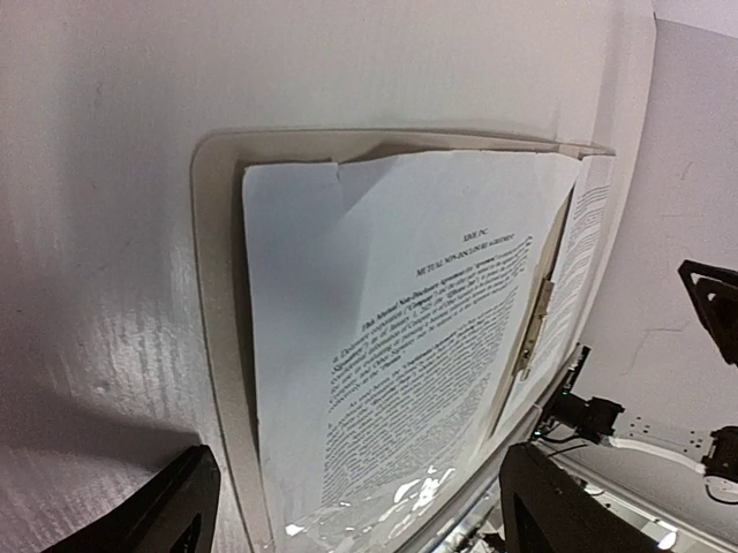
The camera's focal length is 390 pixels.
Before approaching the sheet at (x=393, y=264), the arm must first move 1.3 centimetres to the right and 2.9 centimetres up.
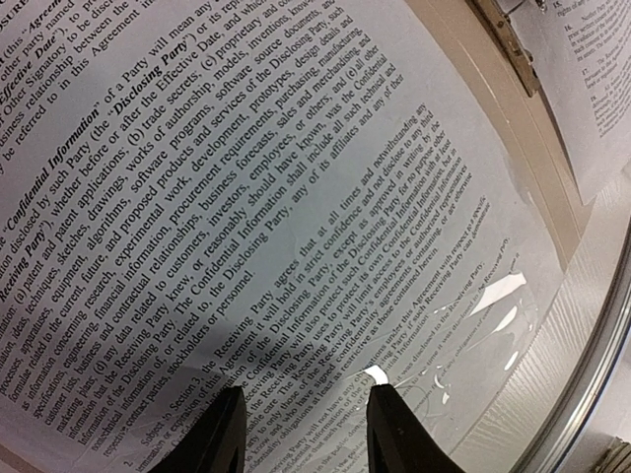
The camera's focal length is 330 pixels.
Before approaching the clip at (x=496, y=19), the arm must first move 8.4 centimetres to the right and 12.6 centimetres up.
